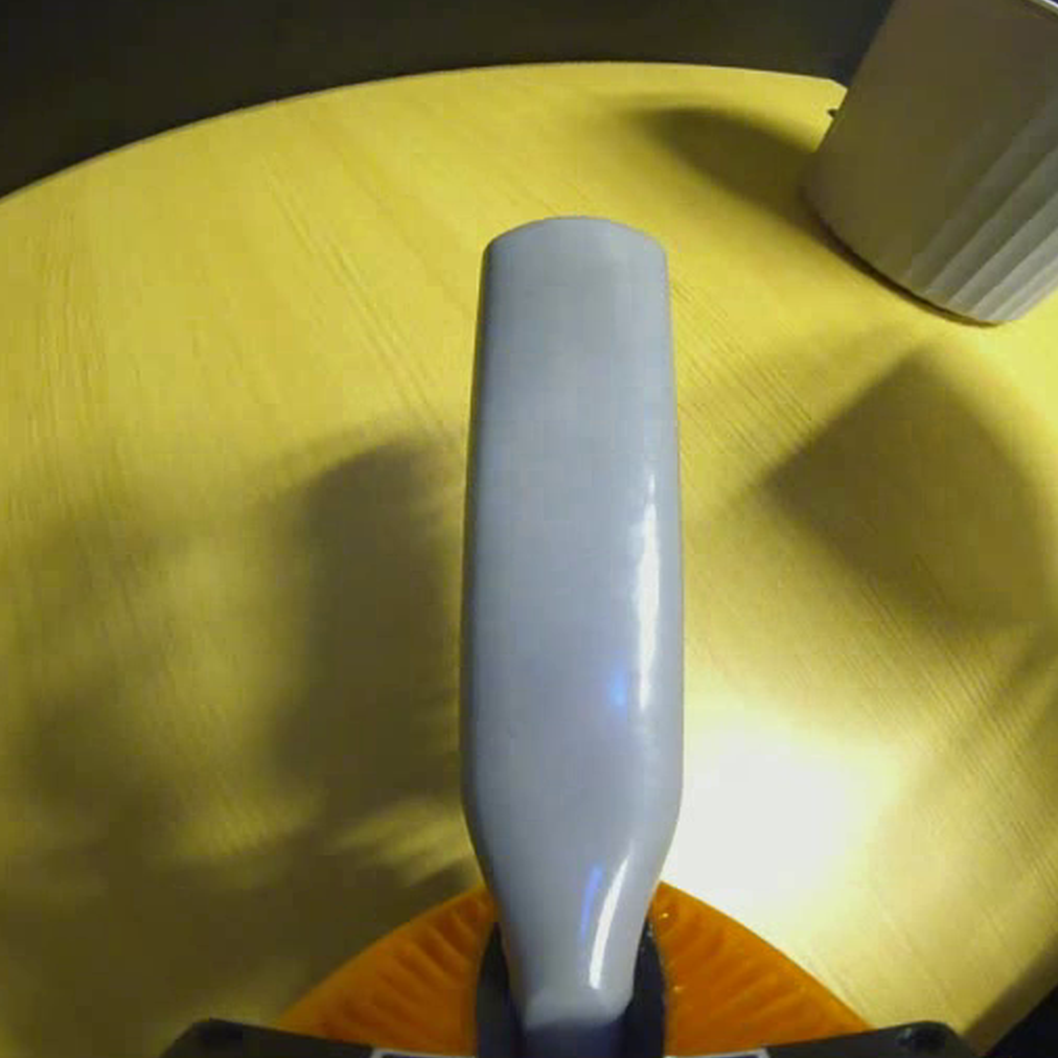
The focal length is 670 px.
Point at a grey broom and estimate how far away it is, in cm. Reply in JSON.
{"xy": [571, 590], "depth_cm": 9.2}
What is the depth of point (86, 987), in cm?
11.4
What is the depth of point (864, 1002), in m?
0.146
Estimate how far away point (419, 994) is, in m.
0.083
